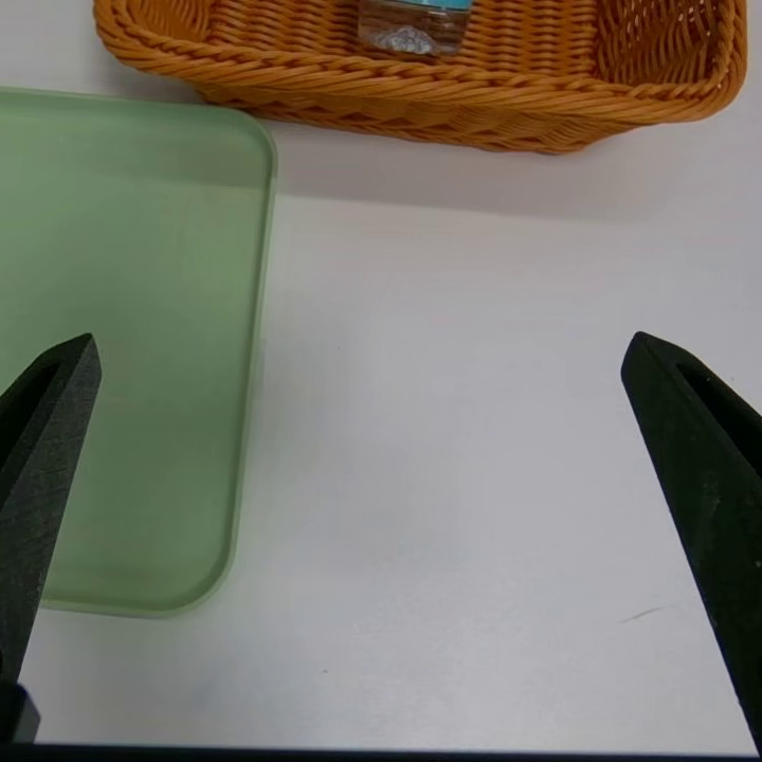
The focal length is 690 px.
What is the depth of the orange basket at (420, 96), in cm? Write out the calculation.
Actual size ≈ 25.7 cm
Edge pixels: (164, 77), (745, 77)
Apparent size = 745 − 164 = 581 px
Depth = focal length × actual size ÷ apparent size = 690 × 25.7 ÷ 581 = 30.5 cm
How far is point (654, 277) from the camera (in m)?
0.37
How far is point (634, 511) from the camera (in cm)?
34.1
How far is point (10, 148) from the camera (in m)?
0.38
